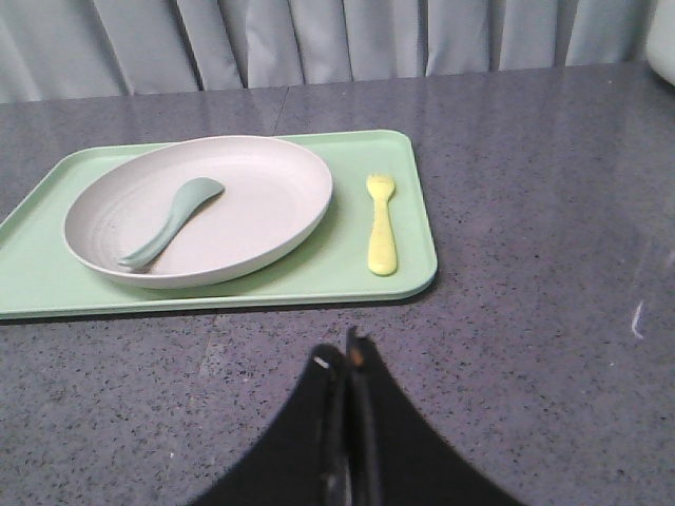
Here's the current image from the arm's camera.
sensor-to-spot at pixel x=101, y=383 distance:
33.1cm
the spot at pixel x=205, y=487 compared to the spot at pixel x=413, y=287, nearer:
the spot at pixel x=205, y=487
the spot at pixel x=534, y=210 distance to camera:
44.4cm
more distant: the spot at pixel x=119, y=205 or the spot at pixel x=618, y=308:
the spot at pixel x=119, y=205
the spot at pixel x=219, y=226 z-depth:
45.2cm
